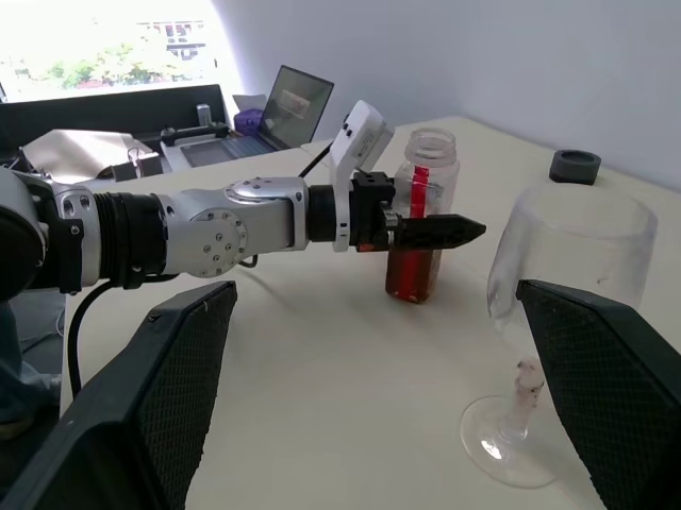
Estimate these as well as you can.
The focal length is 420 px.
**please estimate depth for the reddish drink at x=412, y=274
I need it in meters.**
0.35 meters

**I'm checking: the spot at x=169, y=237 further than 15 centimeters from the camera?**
Yes

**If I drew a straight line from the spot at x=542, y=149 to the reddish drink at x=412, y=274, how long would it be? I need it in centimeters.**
47 centimeters

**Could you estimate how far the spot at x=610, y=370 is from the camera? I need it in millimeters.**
70 millimeters

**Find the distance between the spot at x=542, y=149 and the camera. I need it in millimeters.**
685 millimeters

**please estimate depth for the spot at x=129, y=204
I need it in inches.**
11 inches

